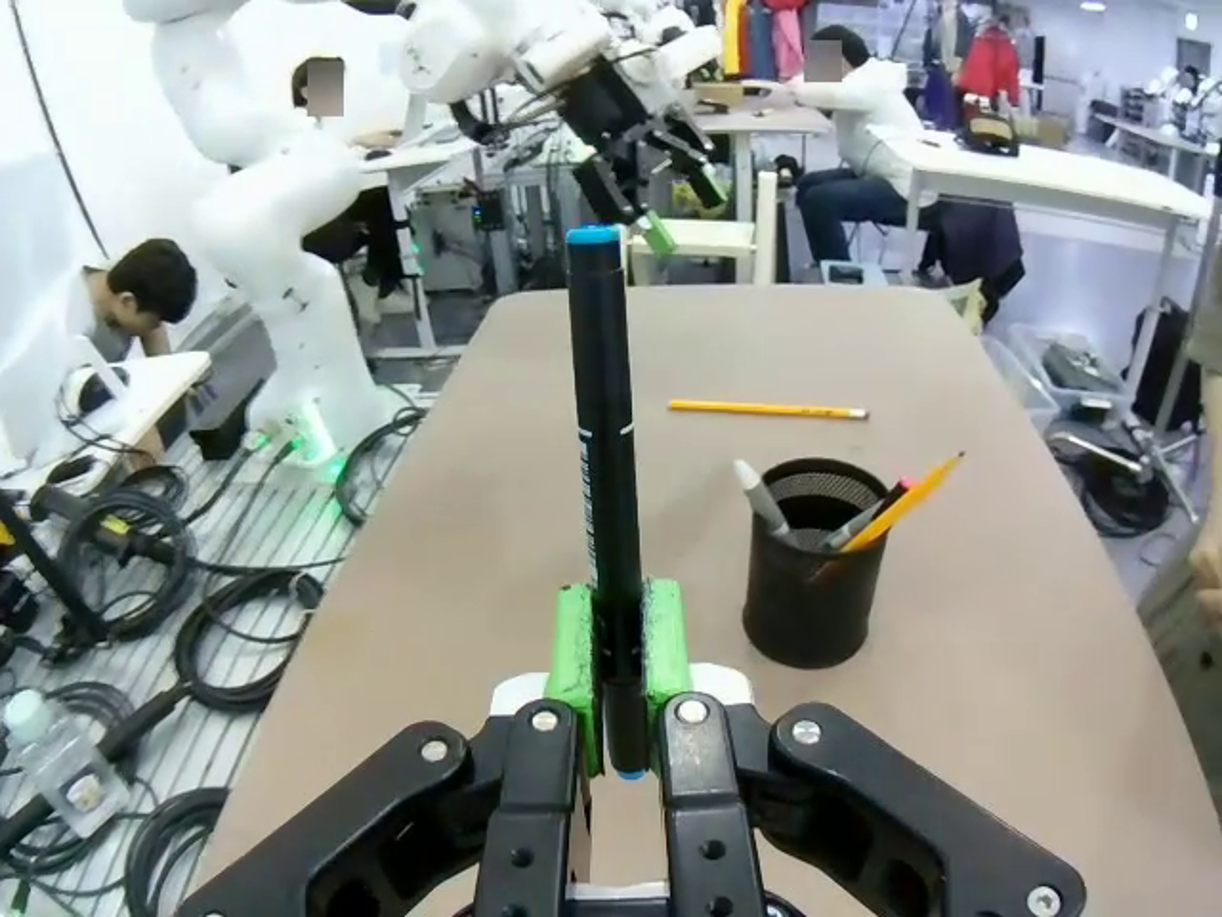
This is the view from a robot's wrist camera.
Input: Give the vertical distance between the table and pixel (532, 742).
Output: 0.251 m
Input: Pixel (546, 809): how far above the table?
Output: 0.256 m
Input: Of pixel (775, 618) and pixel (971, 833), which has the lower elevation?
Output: Pixel (775, 618)
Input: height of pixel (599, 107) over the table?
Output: 0.271 m
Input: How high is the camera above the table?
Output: 0.343 m
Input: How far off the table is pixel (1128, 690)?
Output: 0.000 m
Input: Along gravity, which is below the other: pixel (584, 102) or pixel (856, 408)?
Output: Pixel (856, 408)
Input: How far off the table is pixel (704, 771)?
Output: 0.253 m
